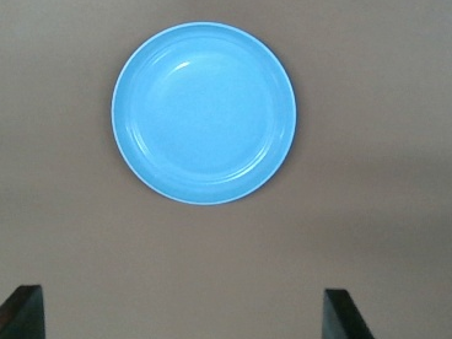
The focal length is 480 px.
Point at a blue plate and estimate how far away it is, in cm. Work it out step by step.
Position in the image: (205, 111)
Endpoints: (111, 113), (296, 113)
Size in the image = 296 − 111 = 185 px
True size ≈ 20.1 cm
Distance from the camera = focal length × true size / size in the image = 480 × 20.1 / 185 = 52.2 cm
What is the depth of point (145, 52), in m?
0.51
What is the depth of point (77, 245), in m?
0.57
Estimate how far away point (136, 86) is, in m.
0.52
